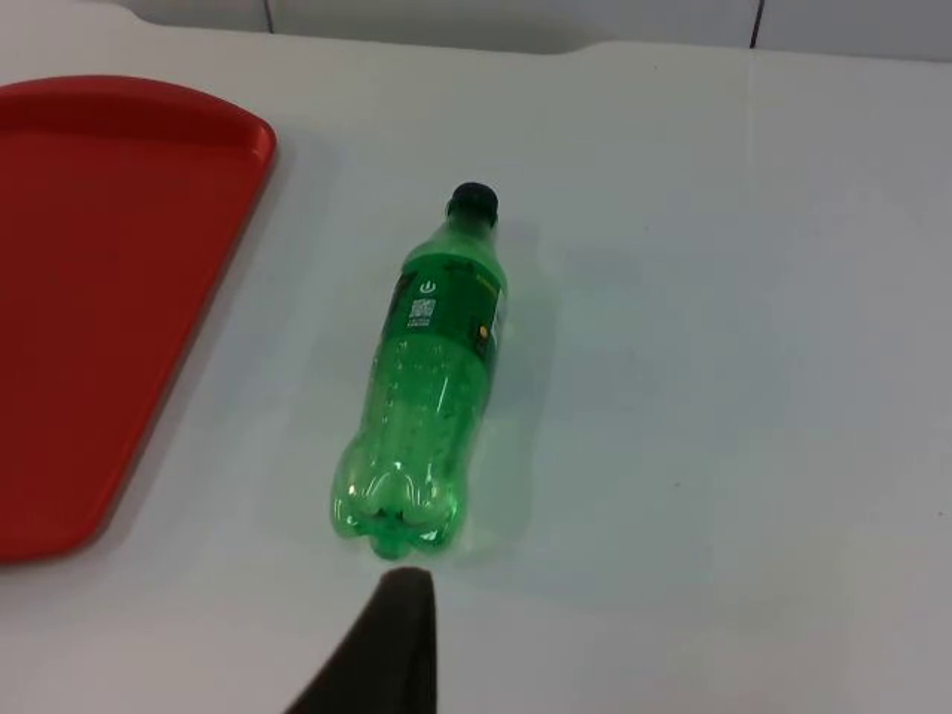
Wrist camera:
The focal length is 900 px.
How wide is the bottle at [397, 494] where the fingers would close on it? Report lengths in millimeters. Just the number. 60
